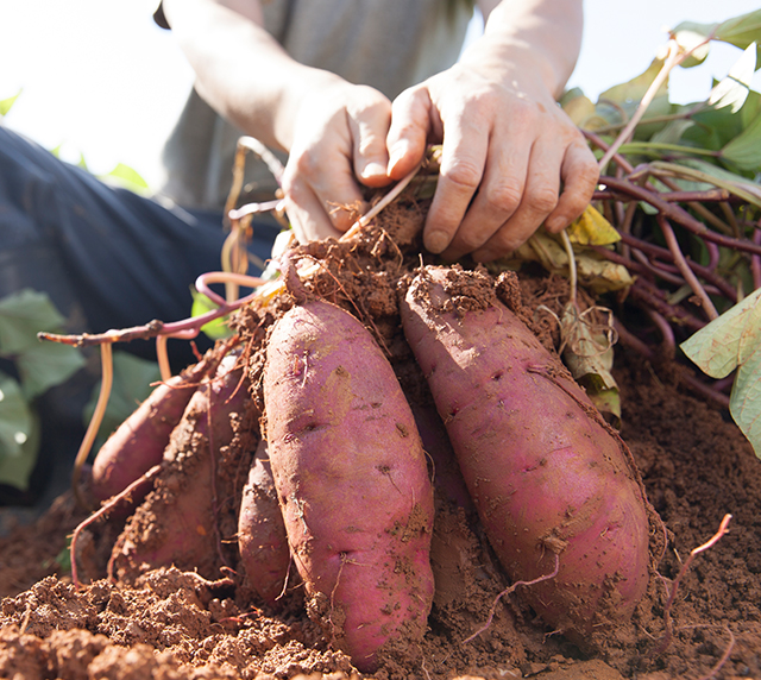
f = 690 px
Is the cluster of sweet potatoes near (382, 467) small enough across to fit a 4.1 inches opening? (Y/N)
N.

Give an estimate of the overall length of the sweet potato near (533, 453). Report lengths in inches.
7.4 inches.

